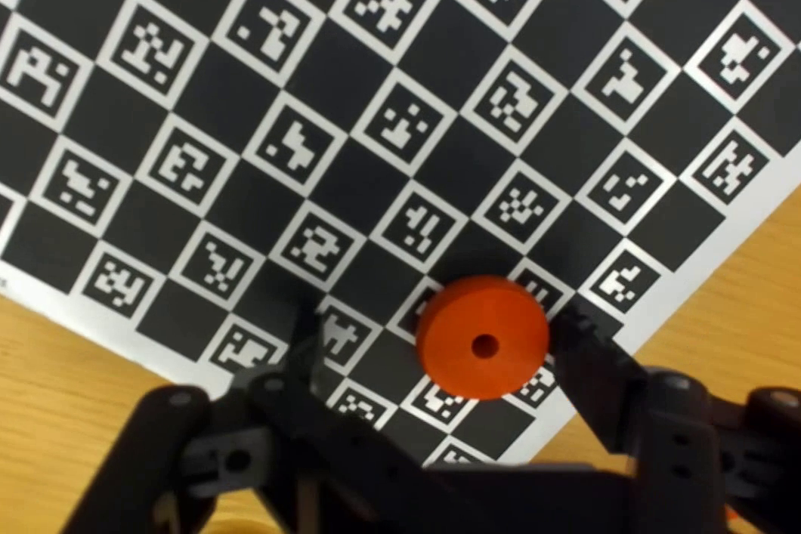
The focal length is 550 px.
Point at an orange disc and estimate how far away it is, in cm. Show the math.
Position in the image: (484, 332)
Edge pixels: (431, 379), (532, 297)
Apparent size = √((532 − 431)² + (379 − 297)²) = 130 px
Actual size ≈ 3.6 cm
Depth = focal length × actual size / apparent size = 550 × 3.6 / 130 = 15.2 cm
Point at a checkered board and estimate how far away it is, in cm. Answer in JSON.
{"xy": [192, 161], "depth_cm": 14.3}
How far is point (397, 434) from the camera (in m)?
0.177
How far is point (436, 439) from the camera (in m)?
0.179
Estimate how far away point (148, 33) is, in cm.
13.1
